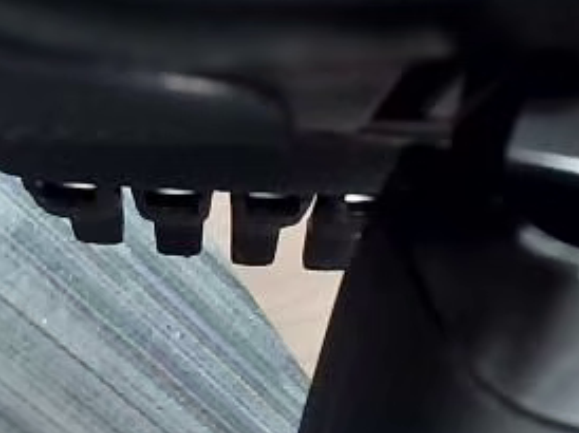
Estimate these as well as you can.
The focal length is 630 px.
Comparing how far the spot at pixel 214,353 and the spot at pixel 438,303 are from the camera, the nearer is the spot at pixel 438,303.
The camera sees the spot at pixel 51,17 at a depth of two inches.
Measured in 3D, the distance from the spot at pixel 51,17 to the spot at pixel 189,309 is twenty-five inches.
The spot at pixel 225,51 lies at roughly two inches from the camera.
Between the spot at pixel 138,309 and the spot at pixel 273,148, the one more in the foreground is the spot at pixel 273,148.
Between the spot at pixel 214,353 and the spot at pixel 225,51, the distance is twenty-five inches.
